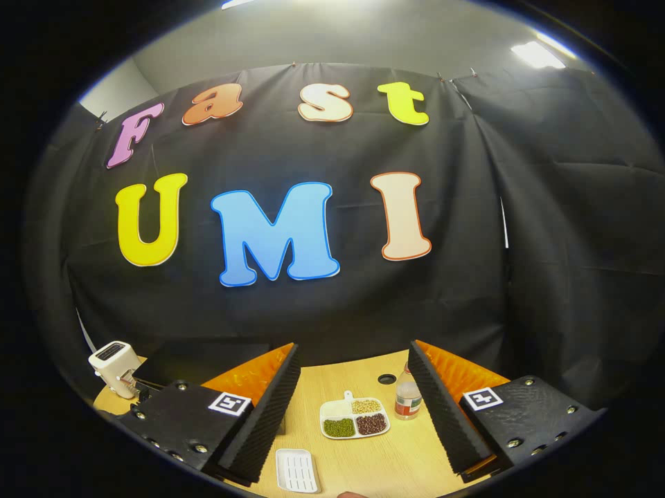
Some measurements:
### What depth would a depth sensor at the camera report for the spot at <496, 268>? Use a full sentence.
The camera sees the spot at <496, 268> at a depth of 58.6 cm.

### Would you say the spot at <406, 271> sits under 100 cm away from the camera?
Yes.

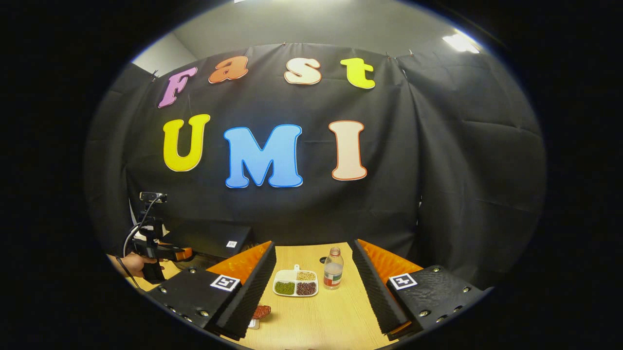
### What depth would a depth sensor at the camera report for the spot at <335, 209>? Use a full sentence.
The camera sees the spot at <335, 209> at a depth of 68.1 cm.

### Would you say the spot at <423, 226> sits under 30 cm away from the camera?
No.

